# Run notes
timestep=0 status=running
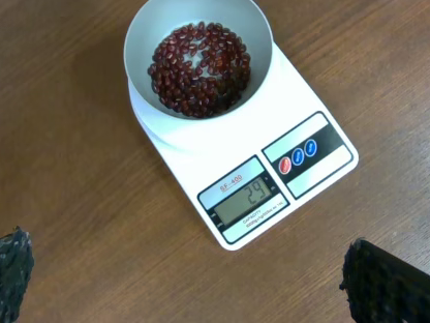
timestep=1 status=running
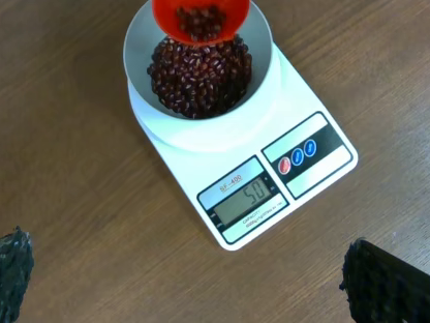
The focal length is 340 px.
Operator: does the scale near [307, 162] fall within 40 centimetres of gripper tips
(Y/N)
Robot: Y
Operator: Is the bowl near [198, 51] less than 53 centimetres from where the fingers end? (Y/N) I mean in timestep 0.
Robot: Y
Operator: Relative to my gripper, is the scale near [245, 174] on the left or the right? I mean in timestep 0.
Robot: right
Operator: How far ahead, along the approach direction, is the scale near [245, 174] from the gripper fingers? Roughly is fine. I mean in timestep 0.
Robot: 19 centimetres
